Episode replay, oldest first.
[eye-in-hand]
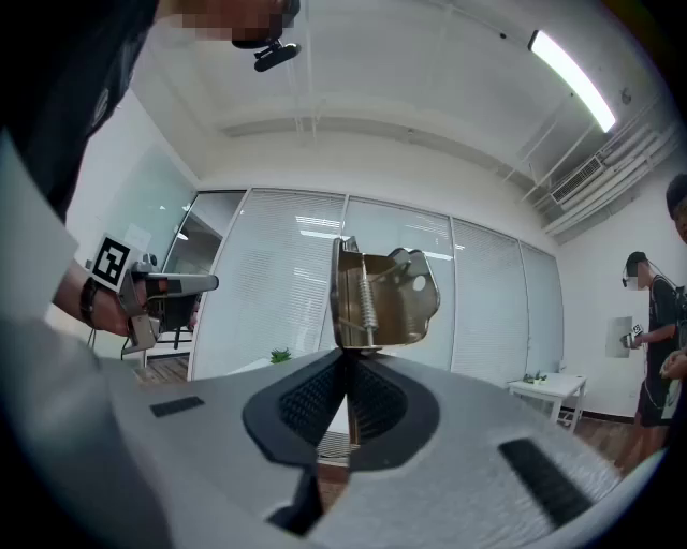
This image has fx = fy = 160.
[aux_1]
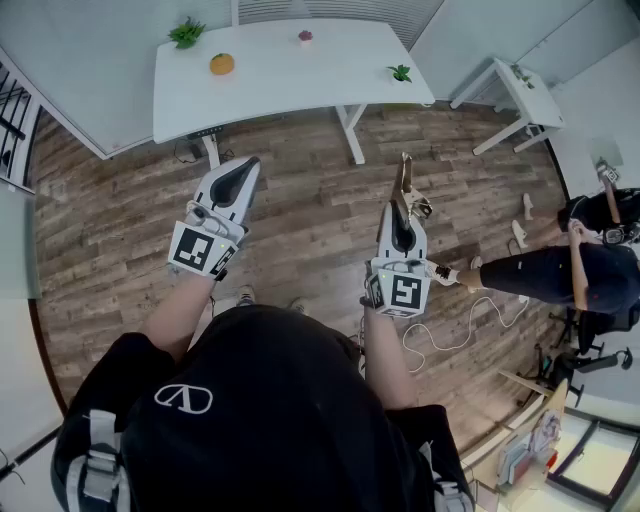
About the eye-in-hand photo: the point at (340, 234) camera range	1.45 m
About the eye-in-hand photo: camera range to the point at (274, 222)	1.49 m
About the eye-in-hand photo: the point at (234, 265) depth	1.34 m
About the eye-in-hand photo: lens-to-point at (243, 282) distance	1.29 m
